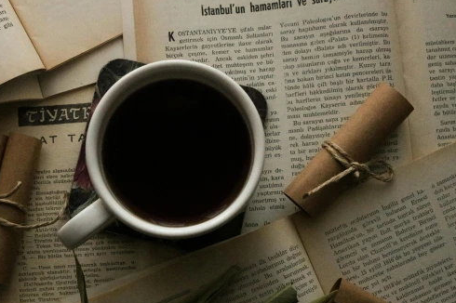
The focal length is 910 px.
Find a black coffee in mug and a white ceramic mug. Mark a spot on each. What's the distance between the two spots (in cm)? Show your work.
Black coffee in mug: pixel (176, 151), depth ≈ 47.2 cm
White ceramic mug: pixel (99, 174), depth ≈ 44.7 cm
Gap across the image ≈ 3.9 cm
Depth gap = 47.2 − 44.7 = 2.5 cm
Straight-line distance = √(gap across the image² + depth gap²) = √(3.9² + 2.5²) = 4.6 cm
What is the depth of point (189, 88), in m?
0.46
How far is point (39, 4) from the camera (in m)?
0.51
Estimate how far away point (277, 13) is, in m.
0.52
